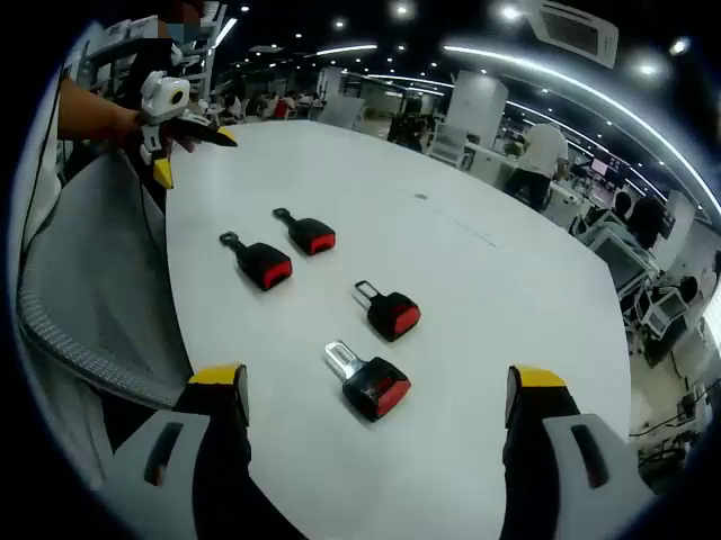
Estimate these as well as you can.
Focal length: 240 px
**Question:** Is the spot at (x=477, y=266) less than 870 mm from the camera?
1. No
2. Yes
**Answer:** 2

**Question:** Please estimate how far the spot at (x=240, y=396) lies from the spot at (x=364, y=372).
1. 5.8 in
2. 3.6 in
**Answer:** 1

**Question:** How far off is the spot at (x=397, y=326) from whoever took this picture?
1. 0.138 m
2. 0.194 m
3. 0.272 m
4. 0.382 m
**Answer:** 3

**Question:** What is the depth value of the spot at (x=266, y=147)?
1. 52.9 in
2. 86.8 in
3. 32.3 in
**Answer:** 3

